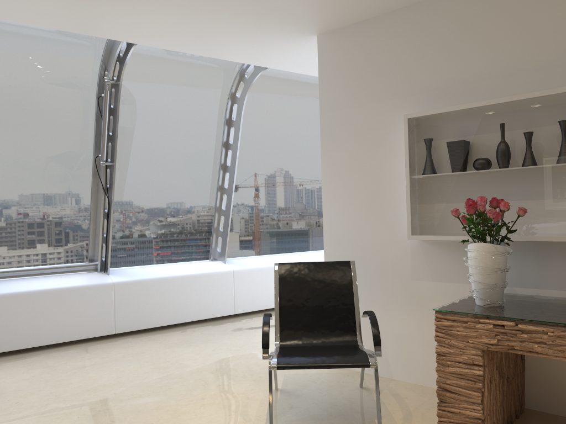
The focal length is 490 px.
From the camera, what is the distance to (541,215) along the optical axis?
3003 mm

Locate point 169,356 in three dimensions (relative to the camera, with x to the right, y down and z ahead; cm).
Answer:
(-109, 139, 471)

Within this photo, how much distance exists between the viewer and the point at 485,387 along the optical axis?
268 centimetres

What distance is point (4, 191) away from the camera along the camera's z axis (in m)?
5.10

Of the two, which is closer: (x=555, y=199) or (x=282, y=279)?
(x=555, y=199)

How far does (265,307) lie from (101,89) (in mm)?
3418

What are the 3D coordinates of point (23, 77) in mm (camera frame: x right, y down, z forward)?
(-2605, -1357, 4920)

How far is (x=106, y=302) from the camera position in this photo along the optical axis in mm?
5440

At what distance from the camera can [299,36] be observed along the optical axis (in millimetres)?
4321

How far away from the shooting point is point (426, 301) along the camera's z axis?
3682 mm

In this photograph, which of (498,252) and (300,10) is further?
(300,10)

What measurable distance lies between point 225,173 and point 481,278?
13.7ft

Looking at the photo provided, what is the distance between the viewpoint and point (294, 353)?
3146 millimetres

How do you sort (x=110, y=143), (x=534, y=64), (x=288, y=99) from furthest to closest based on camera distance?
(x=288, y=99), (x=110, y=143), (x=534, y=64)

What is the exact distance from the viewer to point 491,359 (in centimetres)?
277

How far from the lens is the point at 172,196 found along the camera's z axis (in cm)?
620

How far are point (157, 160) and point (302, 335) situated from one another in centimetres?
332

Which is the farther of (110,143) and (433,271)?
(110,143)

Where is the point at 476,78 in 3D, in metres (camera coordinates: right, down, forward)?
(1.35, -0.93, 3.42)

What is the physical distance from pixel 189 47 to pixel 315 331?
9.20 feet

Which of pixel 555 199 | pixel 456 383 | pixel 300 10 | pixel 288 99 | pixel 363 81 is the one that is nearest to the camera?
pixel 456 383

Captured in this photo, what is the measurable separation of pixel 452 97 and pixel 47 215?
14.3 ft

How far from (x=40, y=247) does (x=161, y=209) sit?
4.68ft
